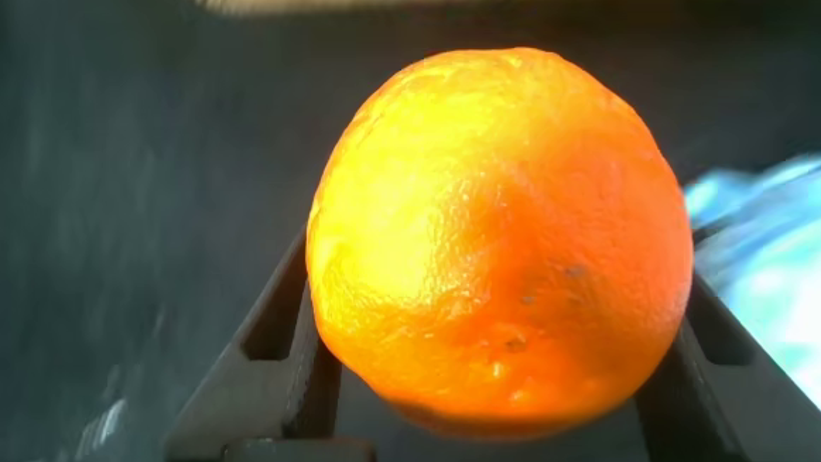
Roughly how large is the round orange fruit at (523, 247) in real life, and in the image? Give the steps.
True span ≈ 6.2 cm
Edge pixels: (324, 172), (683, 307)
Span in pixels = √((683 - 324)² + (307 - 172)²) = 384 px
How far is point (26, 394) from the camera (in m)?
0.226
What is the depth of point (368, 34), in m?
0.182
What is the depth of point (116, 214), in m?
0.201
